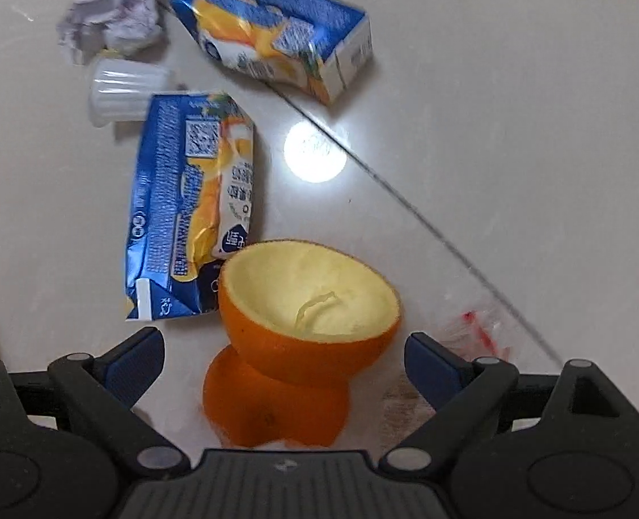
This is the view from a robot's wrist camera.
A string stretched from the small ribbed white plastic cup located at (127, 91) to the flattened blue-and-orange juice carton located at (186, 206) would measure 8.0 centimetres.
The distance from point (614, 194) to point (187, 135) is 23.7 centimetres.
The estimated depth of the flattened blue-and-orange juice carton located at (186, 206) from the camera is 18.3 centimetres.
